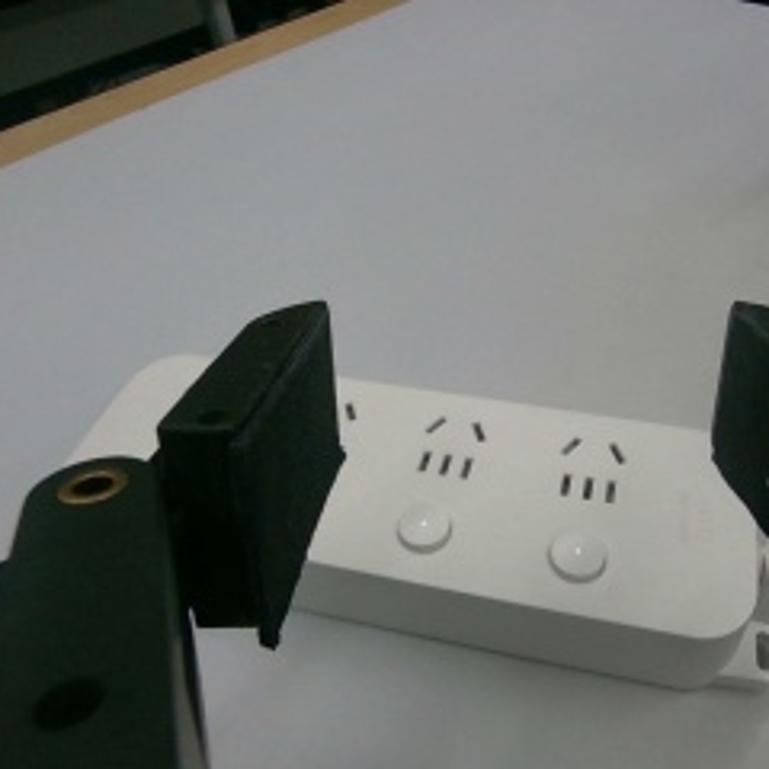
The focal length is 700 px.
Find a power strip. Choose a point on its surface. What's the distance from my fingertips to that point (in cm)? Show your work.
Where the fingertips would meet: pixel (542, 397), depth ≈ 11.2 cm
Power strip: pixel (507, 536), depth ≈ 18.9 cm
Forward = object depth - fingertip depth = 18.9 - 11.2 = 7.7 cm
Right of the fingertips ≈ -0.3 cm
Down from the fingertips ≈ 3.9 cm
Total distance = √(forward² + right² + down²) = √(7.7² + (-0.3)² + 3.9²) = 8.6 cm
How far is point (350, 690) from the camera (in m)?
0.192
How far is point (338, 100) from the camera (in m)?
0.459
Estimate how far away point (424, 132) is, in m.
0.422
